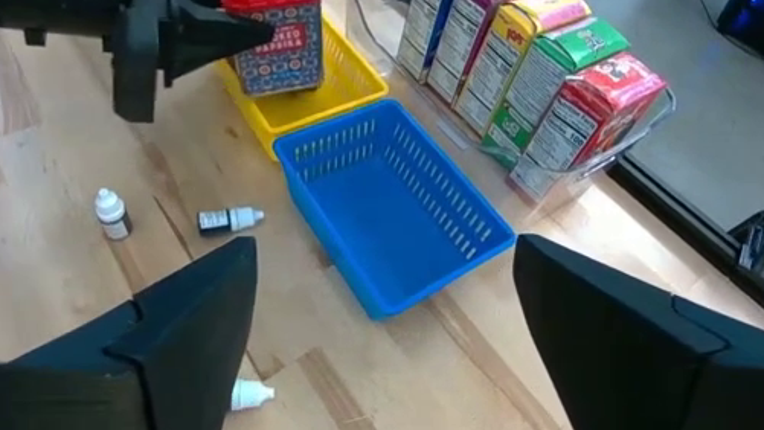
**If I'm looking through this camera, how far away is the blue basket seen at 391,211?**
40.4 cm

**Determine whether the gripper is lined up with the blue basket seen at 391,211 to a tolerance of 5 cm.**
Nope

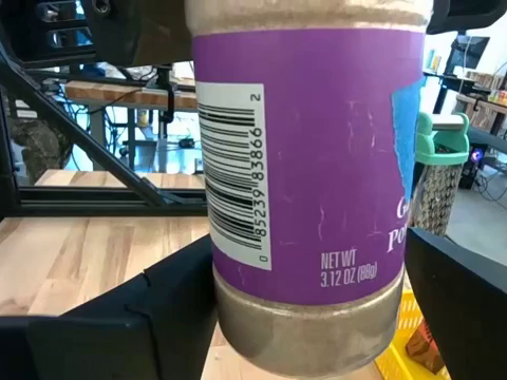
**If I'm looking through this camera, how far away is the purple jar seen at 311,158?**
6.0 cm

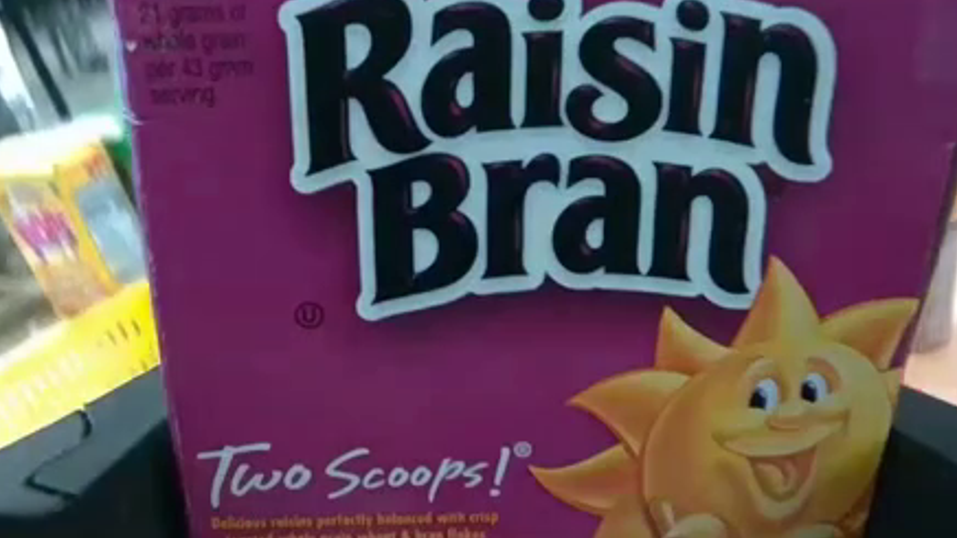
**If I'm looking through this camera, how far away is the pink Raisin Bran carton seen at 573,222?**
6.1 cm

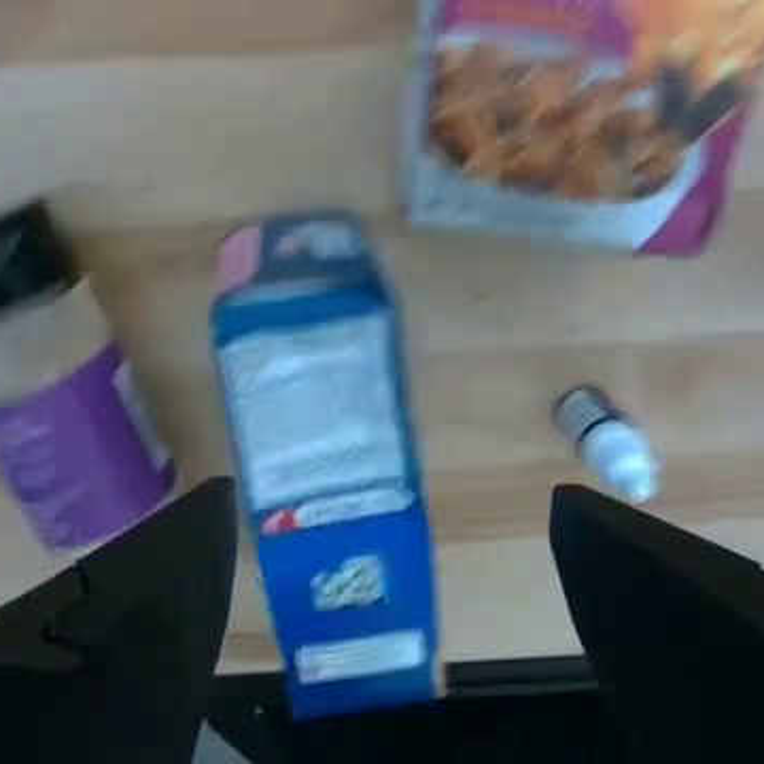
**If I'm looking through this camera, how far away is the blue carton seen at 317,489?**
15.8 cm

